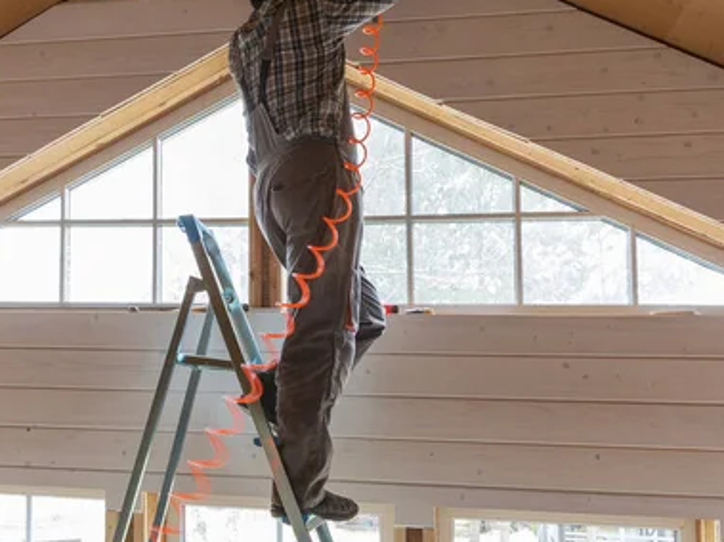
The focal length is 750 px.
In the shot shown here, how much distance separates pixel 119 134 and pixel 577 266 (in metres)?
1.63

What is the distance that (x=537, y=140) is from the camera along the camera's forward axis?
2.26 meters

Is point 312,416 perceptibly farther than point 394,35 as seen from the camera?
No

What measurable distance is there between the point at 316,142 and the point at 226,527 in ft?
5.42

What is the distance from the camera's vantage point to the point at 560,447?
237 cm

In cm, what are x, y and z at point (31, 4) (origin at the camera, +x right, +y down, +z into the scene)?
(-107, -87, 239)

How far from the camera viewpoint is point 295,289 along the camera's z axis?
5.26ft

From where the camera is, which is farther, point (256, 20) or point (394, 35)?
point (394, 35)

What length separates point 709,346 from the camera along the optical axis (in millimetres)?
2321

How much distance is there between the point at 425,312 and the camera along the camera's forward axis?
246 centimetres

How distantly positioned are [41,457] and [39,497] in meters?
0.31

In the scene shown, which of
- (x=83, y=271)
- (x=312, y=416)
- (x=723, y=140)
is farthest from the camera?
(x=83, y=271)

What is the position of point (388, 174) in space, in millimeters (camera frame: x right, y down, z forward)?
(87, -326, 2568)

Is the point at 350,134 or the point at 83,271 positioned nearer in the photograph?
the point at 350,134

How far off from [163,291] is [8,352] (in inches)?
22.6

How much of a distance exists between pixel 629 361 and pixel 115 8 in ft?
6.48

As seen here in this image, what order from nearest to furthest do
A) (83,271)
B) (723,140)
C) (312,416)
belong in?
(312,416) < (723,140) < (83,271)

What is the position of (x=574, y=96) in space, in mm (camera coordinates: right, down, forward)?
(614, -508, 2253)

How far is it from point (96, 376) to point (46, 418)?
0.24 m

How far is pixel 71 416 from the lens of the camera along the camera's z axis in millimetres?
2518

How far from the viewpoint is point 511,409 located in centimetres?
238

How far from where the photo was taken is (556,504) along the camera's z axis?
237cm

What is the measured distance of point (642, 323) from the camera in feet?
7.68
